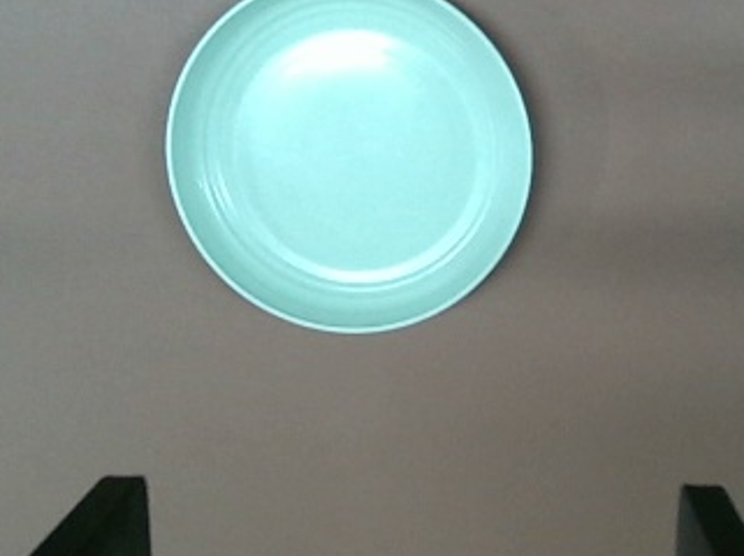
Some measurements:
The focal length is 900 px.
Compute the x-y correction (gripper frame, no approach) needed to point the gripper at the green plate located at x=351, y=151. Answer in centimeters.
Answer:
5.9 cm to the left; 5.2 cm up
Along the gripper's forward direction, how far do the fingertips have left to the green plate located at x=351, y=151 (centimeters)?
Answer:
35.0 cm
